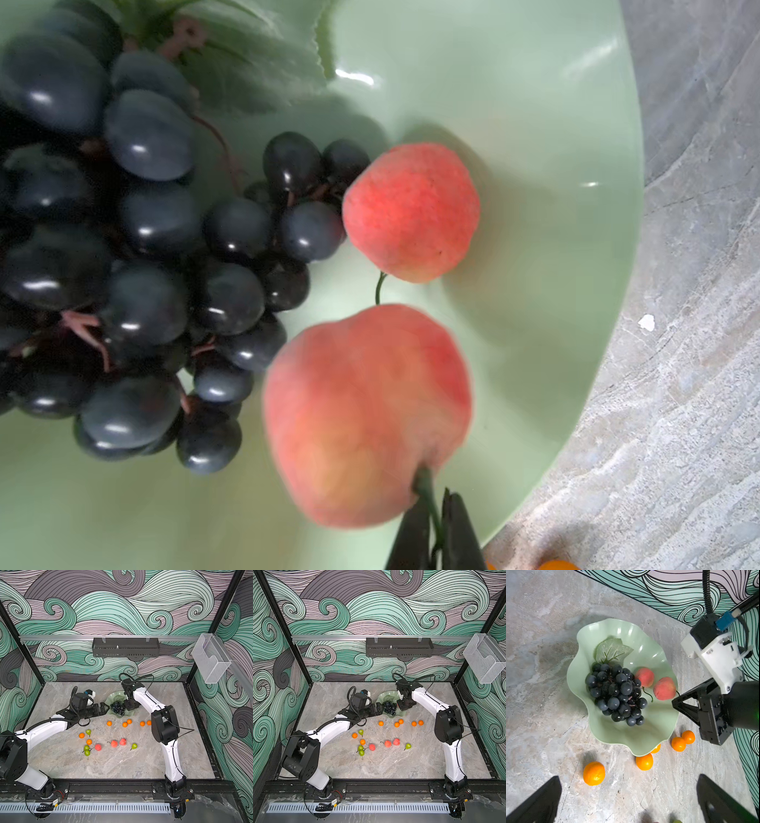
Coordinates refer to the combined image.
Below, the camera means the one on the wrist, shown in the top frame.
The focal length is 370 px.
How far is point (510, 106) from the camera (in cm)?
10.4
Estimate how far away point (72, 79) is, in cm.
7.7
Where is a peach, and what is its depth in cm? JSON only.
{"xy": [410, 211], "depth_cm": 10.3}
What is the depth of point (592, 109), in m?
0.093
